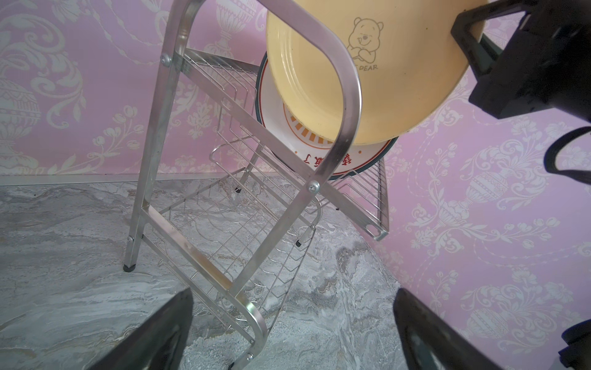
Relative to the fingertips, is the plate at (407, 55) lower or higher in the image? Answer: Higher.
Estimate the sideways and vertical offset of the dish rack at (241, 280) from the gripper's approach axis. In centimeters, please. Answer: Left 5.8cm and down 11.3cm.
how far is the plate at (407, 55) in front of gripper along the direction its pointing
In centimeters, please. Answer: 19.8cm.
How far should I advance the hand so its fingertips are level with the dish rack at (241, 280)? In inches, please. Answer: 4.1in.
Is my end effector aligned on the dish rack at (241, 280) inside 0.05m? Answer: No.
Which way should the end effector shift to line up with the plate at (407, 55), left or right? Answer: Right.
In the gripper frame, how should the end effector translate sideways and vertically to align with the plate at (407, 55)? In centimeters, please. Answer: Right 12.9cm and up 10.1cm.
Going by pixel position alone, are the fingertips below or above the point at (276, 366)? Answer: Above.
